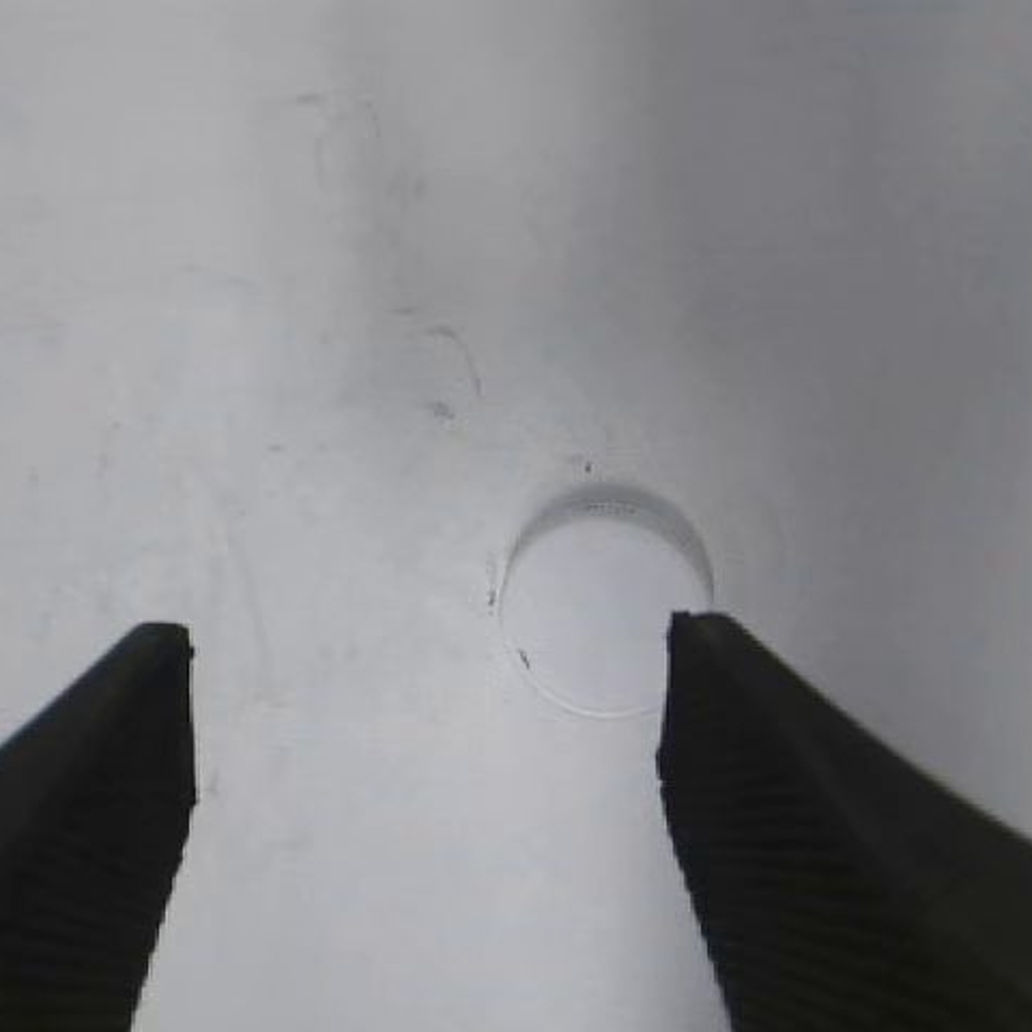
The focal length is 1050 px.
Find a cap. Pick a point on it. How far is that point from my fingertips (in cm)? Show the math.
Where the fingertips would meet: pixel (428, 698), depth: about 12.1 cm
Cap: pixel (605, 596), depth: about 20.2 cm
Forward = object depth - fingertip depth = 20.2 - 12.1 = 8.1 cm
Right of the fingertips: about 3.3 cm
Down from the fingertips: about -0.2 cm
Distance = sqrt(forward^2 + right^2 + down^2) = sqrt(8.1^2 + 3.3^2 + (-0.2)^2) = 8.7 cm
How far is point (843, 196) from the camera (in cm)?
18.0
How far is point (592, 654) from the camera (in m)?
0.205
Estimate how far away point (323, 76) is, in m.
0.192
